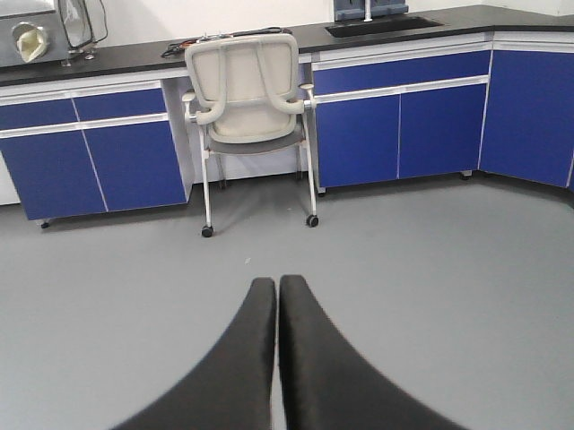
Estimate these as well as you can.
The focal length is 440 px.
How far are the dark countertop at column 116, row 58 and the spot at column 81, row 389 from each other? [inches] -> 55.4 in
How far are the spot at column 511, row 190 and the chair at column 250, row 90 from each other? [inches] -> 51.0 in
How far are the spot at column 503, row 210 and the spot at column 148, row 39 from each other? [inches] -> 77.5 in
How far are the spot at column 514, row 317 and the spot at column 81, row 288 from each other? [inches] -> 60.7 in
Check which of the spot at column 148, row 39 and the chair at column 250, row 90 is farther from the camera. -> the spot at column 148, row 39
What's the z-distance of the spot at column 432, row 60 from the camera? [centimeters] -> 189.2 cm
